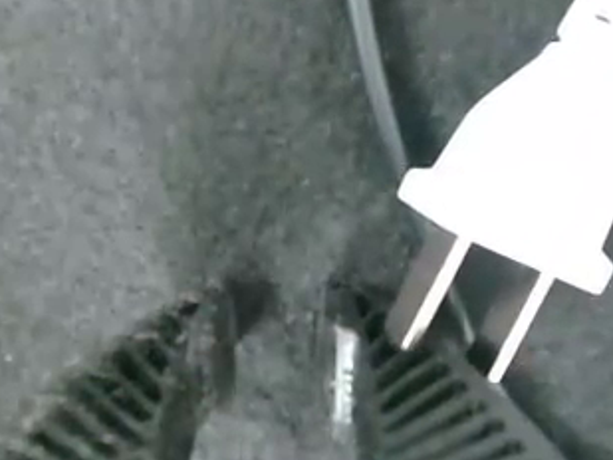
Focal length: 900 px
pixel (x=544, y=381) depth estimate:
125 mm.
camera range to pixel (x=129, y=324):
125 mm.
the white two-prong plug at (x=546, y=169) camera distance:
103 mm.
